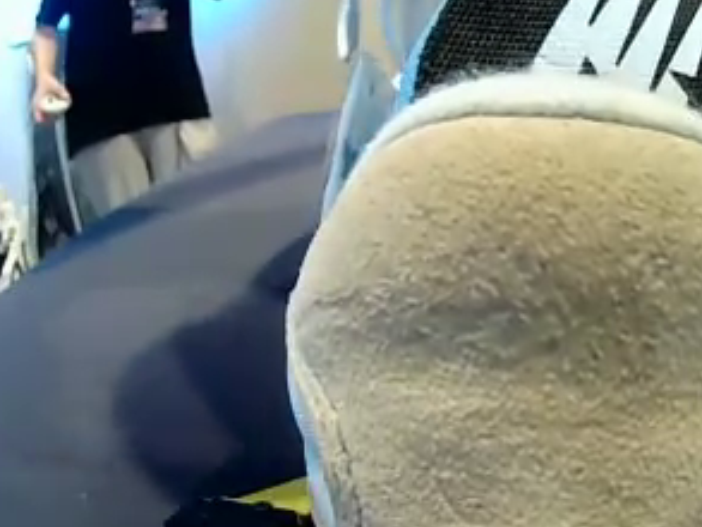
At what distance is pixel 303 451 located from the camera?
16.8 centimetres

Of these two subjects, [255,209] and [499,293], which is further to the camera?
[255,209]

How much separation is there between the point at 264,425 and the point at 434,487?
5.43 inches

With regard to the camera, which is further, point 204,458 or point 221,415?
point 221,415

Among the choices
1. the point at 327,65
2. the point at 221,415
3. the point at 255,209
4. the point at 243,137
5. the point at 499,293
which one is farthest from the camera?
the point at 327,65

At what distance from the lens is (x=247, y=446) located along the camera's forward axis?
0.174 m

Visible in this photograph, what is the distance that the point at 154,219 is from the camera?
45.3 cm

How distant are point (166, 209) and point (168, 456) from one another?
1.123 feet

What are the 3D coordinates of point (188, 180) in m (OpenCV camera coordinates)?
(-0.198, -0.095, 0.573)

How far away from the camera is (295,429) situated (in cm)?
17.9

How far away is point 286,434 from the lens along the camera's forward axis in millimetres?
177

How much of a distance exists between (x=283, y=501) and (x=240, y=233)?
30.2cm

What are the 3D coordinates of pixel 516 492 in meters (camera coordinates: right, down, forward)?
(0.018, 0.028, 0.054)

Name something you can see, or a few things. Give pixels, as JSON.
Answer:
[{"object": "insole", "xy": [652, 37]}]

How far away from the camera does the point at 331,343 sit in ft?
0.208

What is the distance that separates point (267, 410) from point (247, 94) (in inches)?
81.61

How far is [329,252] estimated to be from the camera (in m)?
0.064

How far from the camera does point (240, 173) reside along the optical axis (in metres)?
0.557
